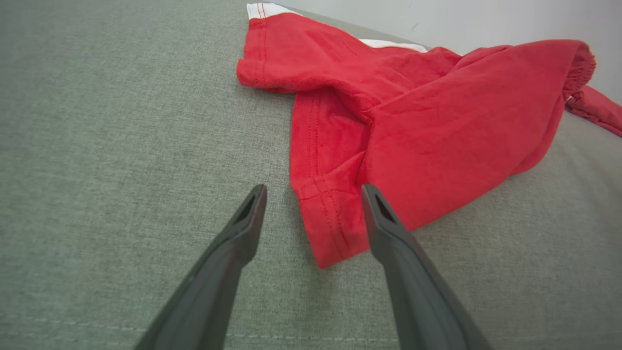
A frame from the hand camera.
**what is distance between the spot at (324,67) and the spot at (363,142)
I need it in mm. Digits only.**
69

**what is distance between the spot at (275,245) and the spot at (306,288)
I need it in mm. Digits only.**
26

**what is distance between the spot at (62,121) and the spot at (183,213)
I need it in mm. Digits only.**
93

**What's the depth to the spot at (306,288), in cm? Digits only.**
11.5

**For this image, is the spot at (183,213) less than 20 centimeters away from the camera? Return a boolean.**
True

